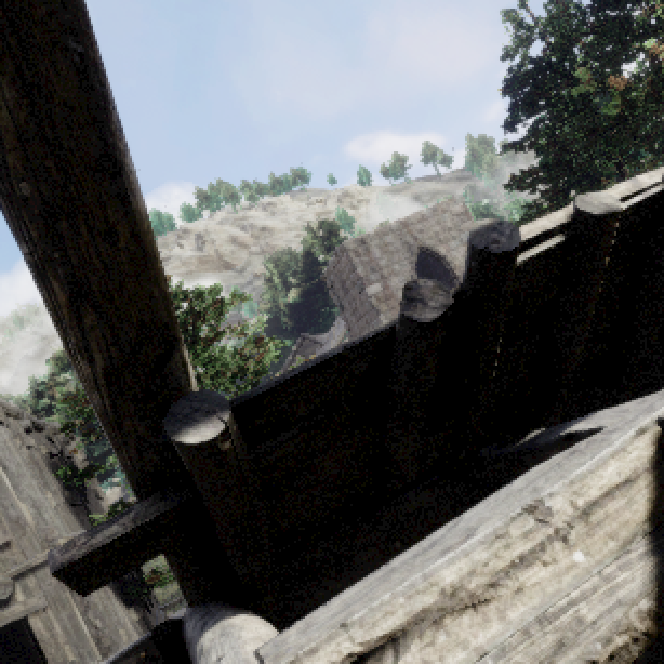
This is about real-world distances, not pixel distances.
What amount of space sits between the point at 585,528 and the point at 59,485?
14348mm

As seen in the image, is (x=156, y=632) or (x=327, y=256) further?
(x=327, y=256)

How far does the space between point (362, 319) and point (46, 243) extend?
27293 mm

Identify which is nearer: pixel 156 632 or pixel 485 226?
pixel 485 226

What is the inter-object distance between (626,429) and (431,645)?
128 cm

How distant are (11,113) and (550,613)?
2.66 meters

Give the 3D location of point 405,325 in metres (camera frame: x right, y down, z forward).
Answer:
(0.40, -0.04, 3.51)

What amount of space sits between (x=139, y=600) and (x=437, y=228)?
18303mm

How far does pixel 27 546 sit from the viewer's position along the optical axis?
495 inches

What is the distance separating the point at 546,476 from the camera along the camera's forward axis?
10.1ft

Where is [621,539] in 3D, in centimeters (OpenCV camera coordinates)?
(129, 90, 293)

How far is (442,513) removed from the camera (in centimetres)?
532

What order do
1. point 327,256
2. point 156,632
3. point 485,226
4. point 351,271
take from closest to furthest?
point 485,226 < point 156,632 < point 351,271 < point 327,256

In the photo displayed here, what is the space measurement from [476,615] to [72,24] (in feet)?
8.31

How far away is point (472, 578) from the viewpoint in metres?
2.77

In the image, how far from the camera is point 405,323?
3.50 m

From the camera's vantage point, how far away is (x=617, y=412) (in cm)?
363

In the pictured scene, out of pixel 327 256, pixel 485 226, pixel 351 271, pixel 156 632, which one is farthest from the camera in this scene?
pixel 327 256

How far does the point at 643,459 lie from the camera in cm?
301

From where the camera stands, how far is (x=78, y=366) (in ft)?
10.1

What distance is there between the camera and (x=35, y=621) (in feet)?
40.4

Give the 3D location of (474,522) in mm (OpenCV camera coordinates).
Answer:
(645, 819, 3002)
